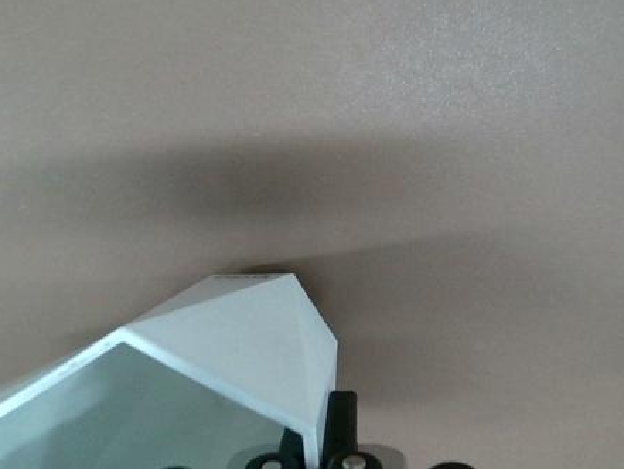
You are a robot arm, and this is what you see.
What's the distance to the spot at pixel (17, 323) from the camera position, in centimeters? 24.4
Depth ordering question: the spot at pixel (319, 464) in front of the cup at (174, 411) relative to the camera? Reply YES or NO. YES
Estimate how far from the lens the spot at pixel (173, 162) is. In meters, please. 0.221
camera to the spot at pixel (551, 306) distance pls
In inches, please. 8.5
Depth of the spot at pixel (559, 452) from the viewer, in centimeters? 23.1
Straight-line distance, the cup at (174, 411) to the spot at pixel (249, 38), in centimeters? 13.9
